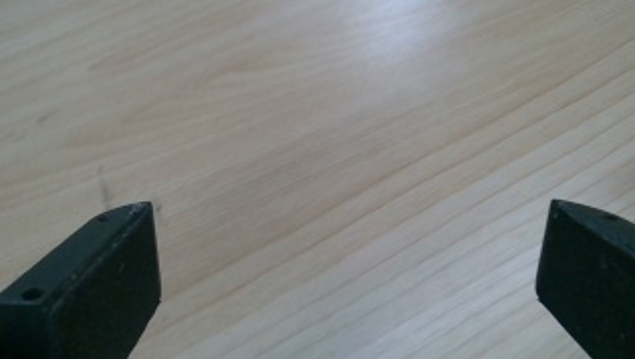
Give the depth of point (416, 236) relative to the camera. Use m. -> It's roughly 0.170m from the lens.
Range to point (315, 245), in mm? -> Approximately 172mm.
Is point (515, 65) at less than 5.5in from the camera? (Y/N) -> N
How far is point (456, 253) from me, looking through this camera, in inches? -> The depth is 6.5in.
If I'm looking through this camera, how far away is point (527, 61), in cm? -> The camera is 21.9cm from point (527, 61).
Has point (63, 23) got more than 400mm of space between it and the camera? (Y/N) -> N
